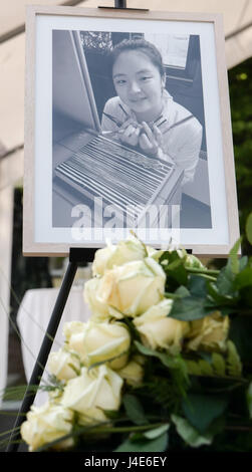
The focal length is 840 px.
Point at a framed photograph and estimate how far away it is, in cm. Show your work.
Location: (128, 131)
Endpoints: (101, 8), (148, 243)
Apparent size = √((148 − 101)² + (243 − 8)²) = 240 px
True size ≈ 52.4 cm
Depth = focal length × true size / apparent size = 840 × 52.4 / 240 = 183.4 cm
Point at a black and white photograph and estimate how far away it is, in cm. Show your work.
Location: (129, 129)
Endpoints: (114, 32), (141, 223)
Apparent size = √((141 − 114)² + (223 − 32)²) = 193 px
True size ≈ 42.3 cm
Depth = focal length × true size / apparent size = 840 × 42.3 / 193 = 184.1 cm
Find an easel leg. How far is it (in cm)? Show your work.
Location: (44, 351)
Endpoints: (10, 450), (74, 261)
Apparent size = √((74 − 10)² + (450 − 261)²) = 200 px
True size ≈ 40.0 cm
Depth = focal length × true size / apparent size = 840 × 40.0 / 200 = 168.0 cm
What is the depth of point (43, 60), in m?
1.851
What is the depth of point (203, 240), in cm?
176.5
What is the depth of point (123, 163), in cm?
180.0
